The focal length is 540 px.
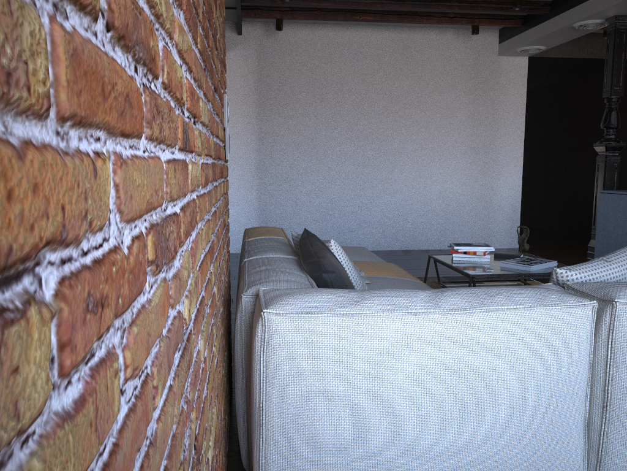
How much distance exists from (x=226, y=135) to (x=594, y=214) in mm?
4309

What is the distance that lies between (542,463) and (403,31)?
5.89 metres

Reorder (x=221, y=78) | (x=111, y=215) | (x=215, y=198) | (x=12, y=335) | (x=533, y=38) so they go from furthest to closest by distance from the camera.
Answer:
(x=533, y=38) → (x=221, y=78) → (x=215, y=198) → (x=111, y=215) → (x=12, y=335)

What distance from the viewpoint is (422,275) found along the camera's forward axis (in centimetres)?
529

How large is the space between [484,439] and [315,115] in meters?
5.43

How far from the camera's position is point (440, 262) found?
3815 millimetres

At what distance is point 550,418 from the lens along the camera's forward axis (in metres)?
1.62

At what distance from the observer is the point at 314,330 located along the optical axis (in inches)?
60.1

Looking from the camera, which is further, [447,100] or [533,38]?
[447,100]

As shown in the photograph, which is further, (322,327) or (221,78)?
(221,78)

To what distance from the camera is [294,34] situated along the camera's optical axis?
6426mm

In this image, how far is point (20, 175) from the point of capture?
8.5 inches

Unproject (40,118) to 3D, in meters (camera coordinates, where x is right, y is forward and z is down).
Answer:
(-0.12, 0.25, -0.05)

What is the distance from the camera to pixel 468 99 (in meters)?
6.78

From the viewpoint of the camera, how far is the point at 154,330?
0.51 m

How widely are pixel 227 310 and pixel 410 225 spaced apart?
4.99m

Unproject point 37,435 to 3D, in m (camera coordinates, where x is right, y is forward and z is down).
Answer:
(-0.12, 0.24, 0.09)

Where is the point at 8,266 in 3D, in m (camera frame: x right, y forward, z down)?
(-0.12, 0.21, 0.01)

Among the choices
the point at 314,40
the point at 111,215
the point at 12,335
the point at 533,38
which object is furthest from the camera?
the point at 314,40

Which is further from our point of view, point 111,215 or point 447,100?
point 447,100

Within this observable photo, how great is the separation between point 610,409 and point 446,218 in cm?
538

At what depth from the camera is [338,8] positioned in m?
5.81

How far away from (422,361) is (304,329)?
351 millimetres
